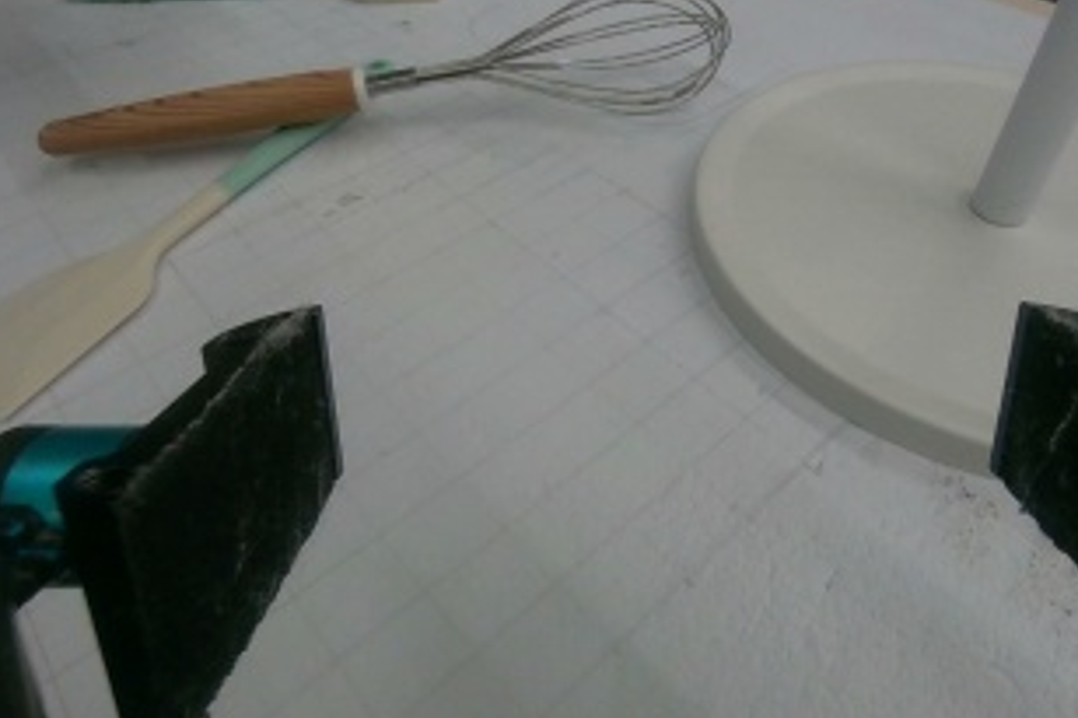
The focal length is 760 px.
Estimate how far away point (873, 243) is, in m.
0.25
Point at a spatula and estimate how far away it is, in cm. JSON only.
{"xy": [68, 309], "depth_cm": 24.0}
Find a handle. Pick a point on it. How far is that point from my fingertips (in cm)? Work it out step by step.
Where the fingertips would meet: pixel (646, 355), depth ≈ 11.2 cm
Handle: pixel (309, 96), depth ≈ 29.4 cm
Forward = object depth - fingertip depth = 29.4 - 11.2 = 18.2 cm
Right of the fingertips ≈ -11.6 cm
Down from the fingertips ≈ -9.0 cm
Total distance = √(forward² + right² + down²) = √(18.2² + (-11.6)² + (-9.0)²) = 23.4 cm
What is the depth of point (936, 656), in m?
0.17
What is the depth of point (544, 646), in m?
0.17
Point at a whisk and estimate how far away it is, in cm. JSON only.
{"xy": [624, 54], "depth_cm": 36.3}
